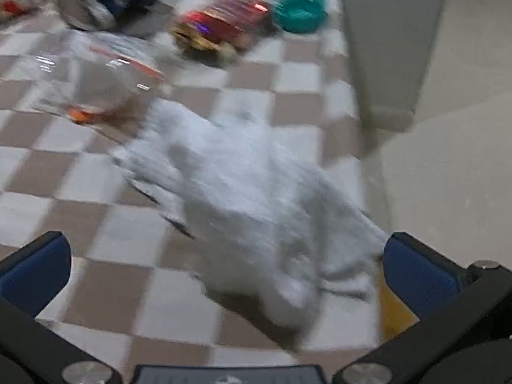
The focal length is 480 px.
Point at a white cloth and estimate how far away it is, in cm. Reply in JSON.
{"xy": [279, 237], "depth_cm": 20.5}
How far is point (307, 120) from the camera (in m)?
0.33
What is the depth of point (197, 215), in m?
0.21
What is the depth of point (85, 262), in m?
0.24
